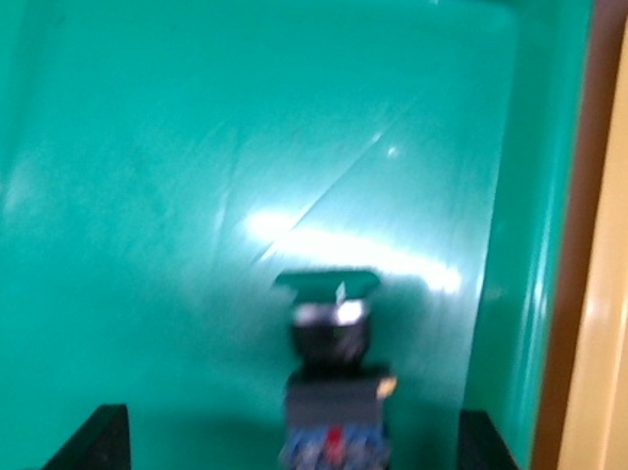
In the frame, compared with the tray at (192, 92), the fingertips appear lower.
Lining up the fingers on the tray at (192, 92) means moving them 5 cm left and 10 cm up.
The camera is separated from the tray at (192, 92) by 24 cm.
